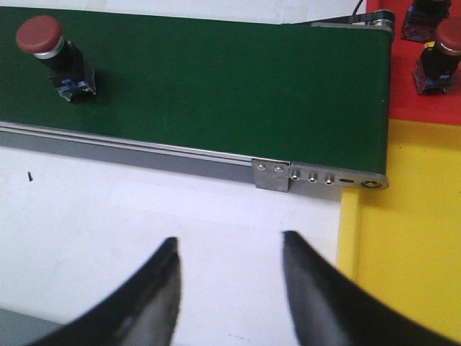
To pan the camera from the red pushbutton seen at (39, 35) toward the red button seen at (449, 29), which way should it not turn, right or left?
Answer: left
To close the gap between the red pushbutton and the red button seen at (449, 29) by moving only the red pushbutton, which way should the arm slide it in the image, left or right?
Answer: right
